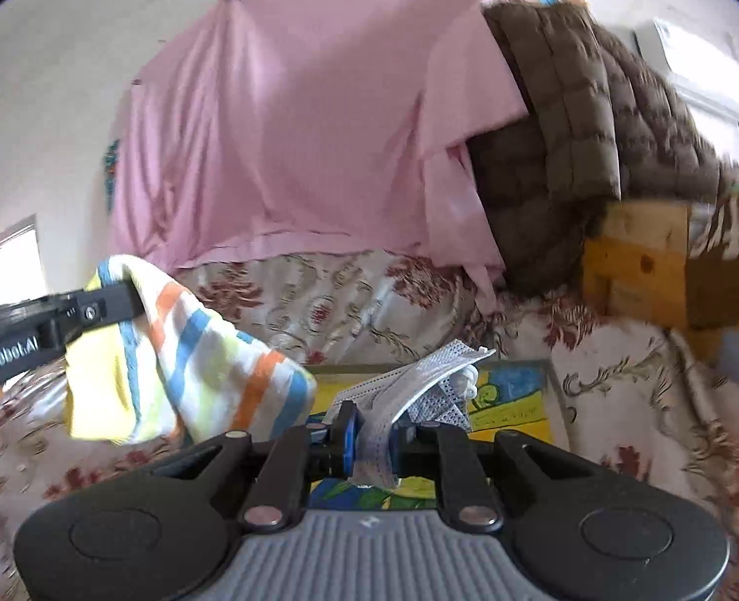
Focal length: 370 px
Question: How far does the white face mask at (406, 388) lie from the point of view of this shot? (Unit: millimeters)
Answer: 122

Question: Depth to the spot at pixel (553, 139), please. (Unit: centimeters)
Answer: 51.8

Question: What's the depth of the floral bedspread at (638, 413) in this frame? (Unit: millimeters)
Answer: 267

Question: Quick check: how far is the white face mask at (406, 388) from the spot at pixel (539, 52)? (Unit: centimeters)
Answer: 69.5

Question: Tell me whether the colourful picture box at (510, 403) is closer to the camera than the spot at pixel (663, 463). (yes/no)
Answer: No

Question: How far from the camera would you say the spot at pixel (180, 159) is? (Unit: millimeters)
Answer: 948

